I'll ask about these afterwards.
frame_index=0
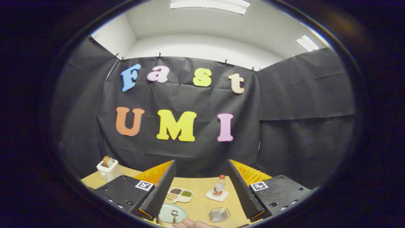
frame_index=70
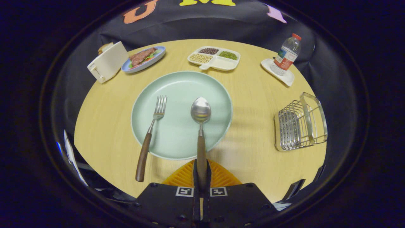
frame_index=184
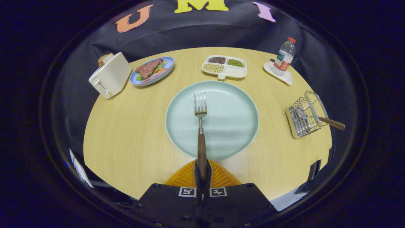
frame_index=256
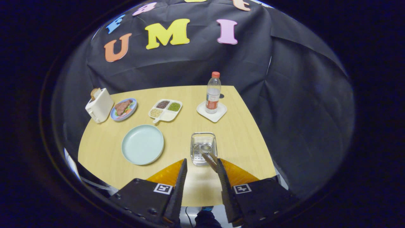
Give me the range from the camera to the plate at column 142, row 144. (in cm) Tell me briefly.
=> 35.1 centimetres from the camera.
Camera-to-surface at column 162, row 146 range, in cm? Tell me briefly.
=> Its depth is about 34.7 centimetres.
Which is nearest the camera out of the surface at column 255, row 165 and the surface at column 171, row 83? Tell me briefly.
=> The surface at column 255, row 165 is the nearer one.
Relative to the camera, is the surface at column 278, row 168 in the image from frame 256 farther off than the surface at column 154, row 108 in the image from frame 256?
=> yes
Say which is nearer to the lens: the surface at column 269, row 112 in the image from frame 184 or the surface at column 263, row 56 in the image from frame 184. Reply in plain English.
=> Going with the surface at column 269, row 112 in the image from frame 184.
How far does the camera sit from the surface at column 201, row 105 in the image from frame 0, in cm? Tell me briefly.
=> Looks like 93.7 centimetres.
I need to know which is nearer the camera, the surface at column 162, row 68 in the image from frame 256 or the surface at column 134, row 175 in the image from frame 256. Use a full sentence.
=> The surface at column 134, row 175 in the image from frame 256 is nearer the lens.
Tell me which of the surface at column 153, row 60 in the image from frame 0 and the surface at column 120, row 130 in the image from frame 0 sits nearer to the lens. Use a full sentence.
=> Pretty sure it's the surface at column 120, row 130 in the image from frame 0.
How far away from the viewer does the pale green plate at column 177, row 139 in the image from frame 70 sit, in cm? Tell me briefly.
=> 18.2 centimetres.
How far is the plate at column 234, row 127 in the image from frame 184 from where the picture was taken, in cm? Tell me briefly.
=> 21.9 centimetres.
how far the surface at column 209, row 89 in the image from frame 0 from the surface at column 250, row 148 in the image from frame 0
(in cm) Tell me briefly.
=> That's roughly 81.1 centimetres.
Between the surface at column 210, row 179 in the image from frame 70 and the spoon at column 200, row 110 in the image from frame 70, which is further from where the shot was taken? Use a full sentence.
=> That would be the spoon at column 200, row 110 in the image from frame 70.
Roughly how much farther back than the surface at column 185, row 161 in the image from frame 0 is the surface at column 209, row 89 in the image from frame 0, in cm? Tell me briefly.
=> It's 14.6 centimetres deeper.
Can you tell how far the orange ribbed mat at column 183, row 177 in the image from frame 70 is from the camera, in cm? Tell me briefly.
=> That's 8.8 centimetres.
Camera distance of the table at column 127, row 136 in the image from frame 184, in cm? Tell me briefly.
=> It's about 22.7 centimetres away.
